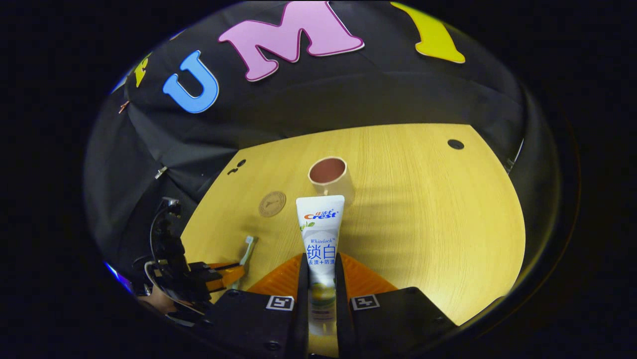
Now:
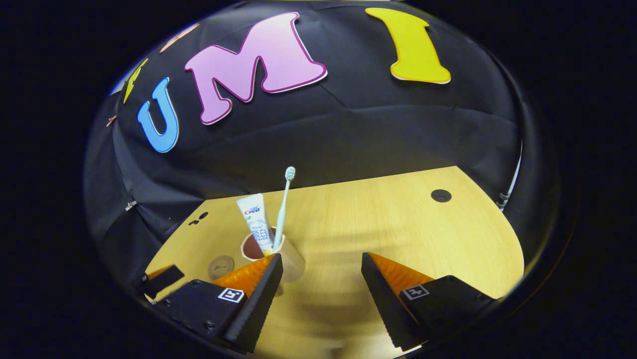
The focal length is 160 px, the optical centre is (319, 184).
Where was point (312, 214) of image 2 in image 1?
[351, 151]
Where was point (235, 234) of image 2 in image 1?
[280, 173]
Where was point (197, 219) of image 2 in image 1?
[235, 167]
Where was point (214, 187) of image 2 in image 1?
[250, 136]
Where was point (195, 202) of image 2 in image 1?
[229, 154]
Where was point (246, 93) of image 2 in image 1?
[293, 55]
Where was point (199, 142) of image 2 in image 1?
[241, 97]
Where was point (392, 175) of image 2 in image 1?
[415, 125]
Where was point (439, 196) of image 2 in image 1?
[454, 144]
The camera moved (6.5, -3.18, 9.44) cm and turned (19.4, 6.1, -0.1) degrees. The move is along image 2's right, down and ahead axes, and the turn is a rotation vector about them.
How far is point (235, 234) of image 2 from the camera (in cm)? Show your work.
Same point in image 1: (280, 173)
Lens distortion: too large to triangulate
Depth ≈ 39.7 cm
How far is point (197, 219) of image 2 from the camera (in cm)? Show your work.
Same point in image 1: (235, 167)
Lens distortion: too large to triangulate
Depth ≈ 53.3 cm
